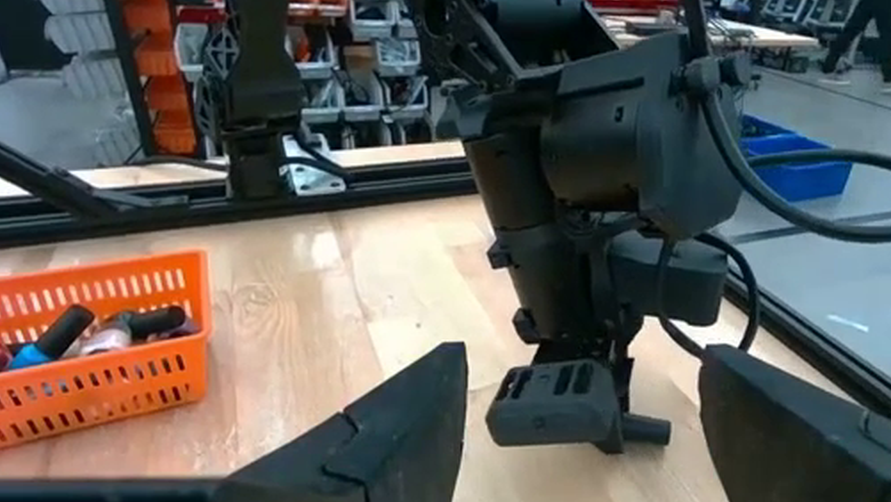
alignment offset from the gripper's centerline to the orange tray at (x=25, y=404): 27.9 centimeters left; 12.3 centimeters down.
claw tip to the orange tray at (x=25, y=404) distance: 34.5 centimeters.
